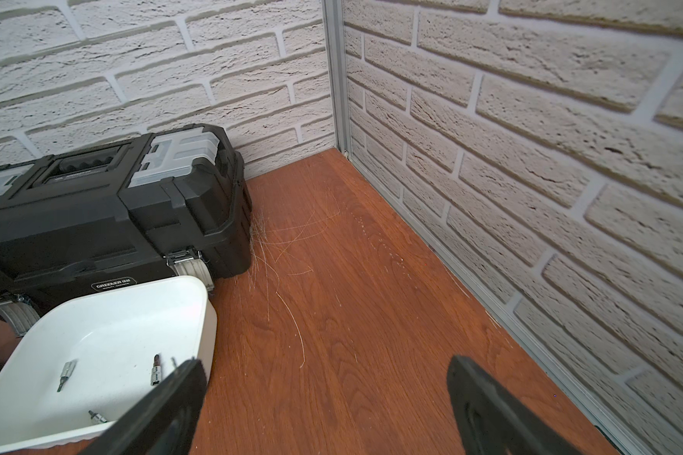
Is the black toolbox at (129, 212)'s pixel x-coordinate greater than half the image width?
No
Which half of the frame is the better place to drop a tool that must not touch the part of the white storage box at (111, 329), right or left?
Right
